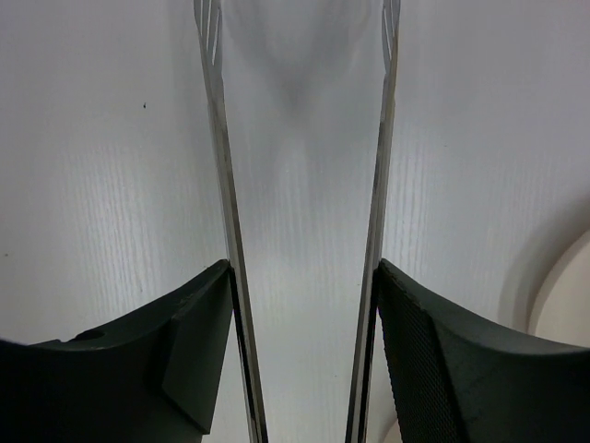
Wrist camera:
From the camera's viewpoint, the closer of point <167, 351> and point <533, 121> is point <167, 351>.
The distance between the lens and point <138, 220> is 23.6 centimetres.
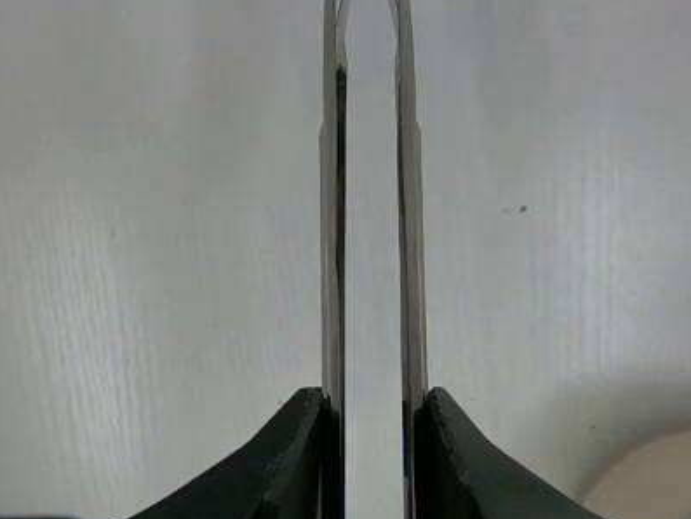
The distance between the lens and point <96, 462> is 28.1 centimetres.
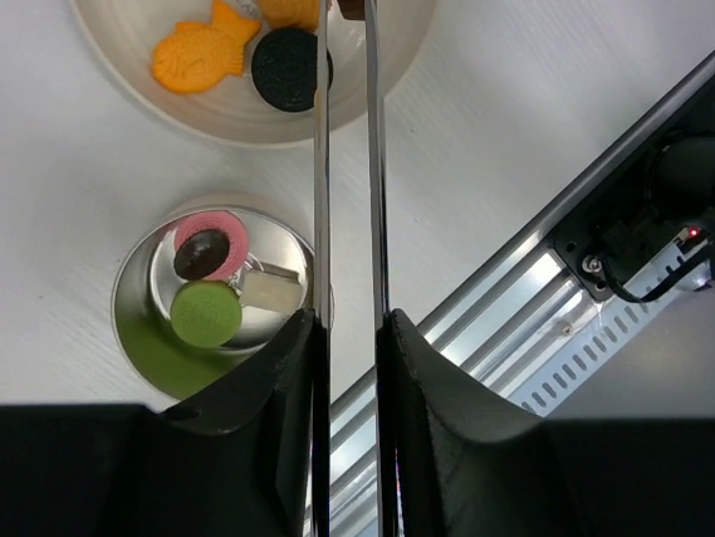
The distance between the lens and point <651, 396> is 41.3 centimetres.
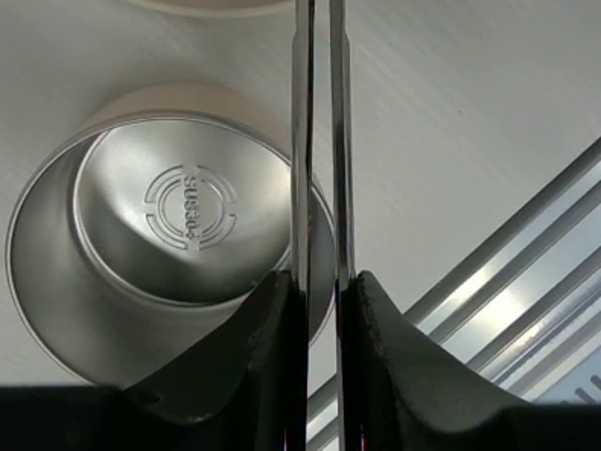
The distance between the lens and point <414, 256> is 29.1 centimetres.
